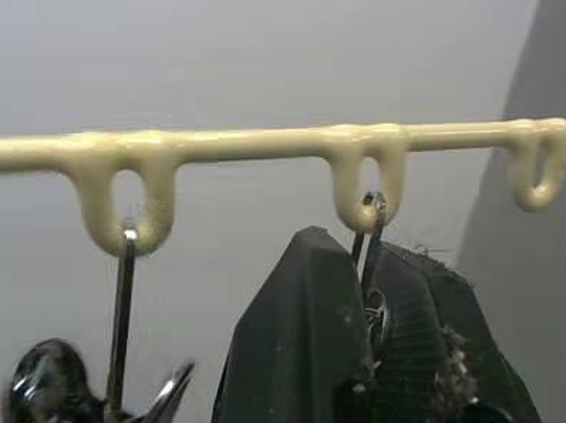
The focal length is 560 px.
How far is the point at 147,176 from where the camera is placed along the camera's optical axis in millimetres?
92

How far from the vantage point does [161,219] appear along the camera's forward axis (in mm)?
96

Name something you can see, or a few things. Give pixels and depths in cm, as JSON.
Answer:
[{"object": "clip", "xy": [374, 303], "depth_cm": 8.3}]

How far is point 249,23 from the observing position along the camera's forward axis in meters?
0.74

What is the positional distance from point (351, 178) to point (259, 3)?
69.7cm

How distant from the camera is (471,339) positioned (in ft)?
0.23

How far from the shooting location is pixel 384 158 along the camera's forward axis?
0.10 m

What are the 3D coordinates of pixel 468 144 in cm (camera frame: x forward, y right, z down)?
(11.7, 4.0, -1.4)

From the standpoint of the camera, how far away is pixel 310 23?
76.4cm

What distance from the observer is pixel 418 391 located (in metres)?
0.07

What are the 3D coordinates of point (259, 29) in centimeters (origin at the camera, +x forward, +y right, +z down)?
(75.0, -3.0, -24.3)

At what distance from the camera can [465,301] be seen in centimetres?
7.6
